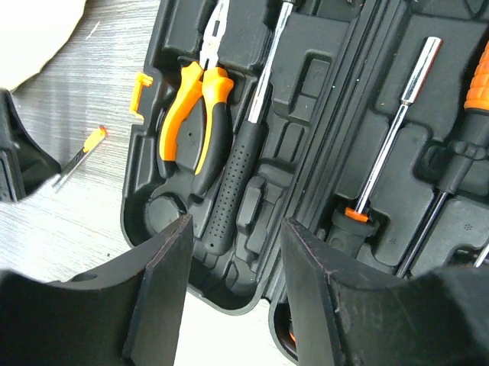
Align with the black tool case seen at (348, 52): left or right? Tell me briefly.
Going by the photo, right.
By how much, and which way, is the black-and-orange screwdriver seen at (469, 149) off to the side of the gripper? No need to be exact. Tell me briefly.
Looks like 11 cm right.
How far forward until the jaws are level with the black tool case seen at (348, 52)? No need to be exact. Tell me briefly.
8 cm or so.
